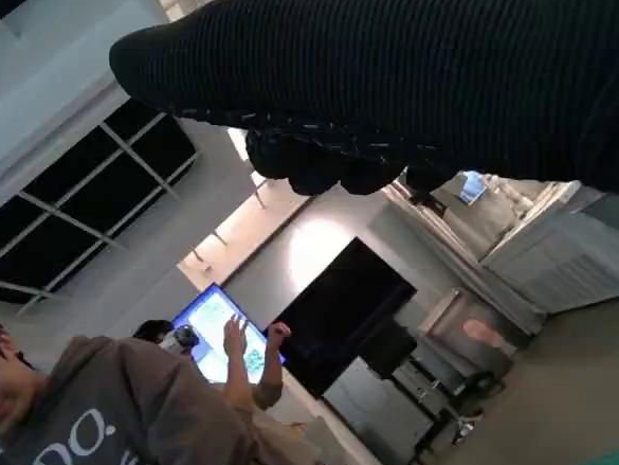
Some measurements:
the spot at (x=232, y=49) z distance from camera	7 cm.
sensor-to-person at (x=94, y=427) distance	60 cm.
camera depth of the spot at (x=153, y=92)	9 cm.
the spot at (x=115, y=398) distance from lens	62 cm.
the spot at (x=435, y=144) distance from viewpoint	6 cm.
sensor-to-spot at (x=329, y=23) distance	6 cm.
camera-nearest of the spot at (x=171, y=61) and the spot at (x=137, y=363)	The spot at (x=171, y=61).
